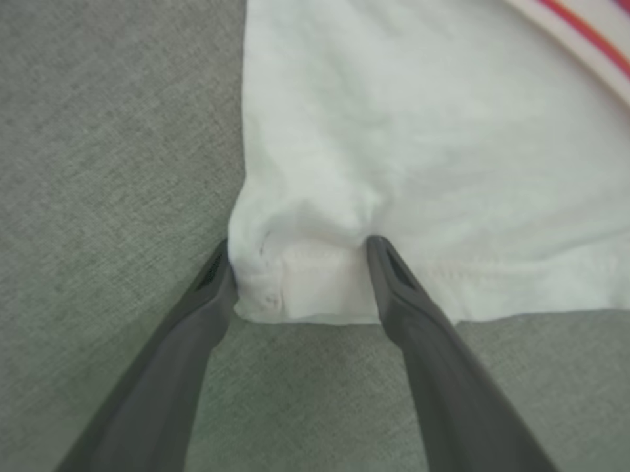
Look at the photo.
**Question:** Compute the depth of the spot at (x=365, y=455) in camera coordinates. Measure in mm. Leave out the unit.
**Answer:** 106

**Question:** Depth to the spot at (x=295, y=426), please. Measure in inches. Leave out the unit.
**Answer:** 3.9

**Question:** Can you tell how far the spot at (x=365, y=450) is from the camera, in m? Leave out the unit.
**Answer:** 0.105

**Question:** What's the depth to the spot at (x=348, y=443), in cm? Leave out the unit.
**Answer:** 10.4

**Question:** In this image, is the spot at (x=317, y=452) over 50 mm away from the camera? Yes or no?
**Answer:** yes

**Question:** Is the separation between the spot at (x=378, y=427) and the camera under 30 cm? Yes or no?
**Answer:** yes

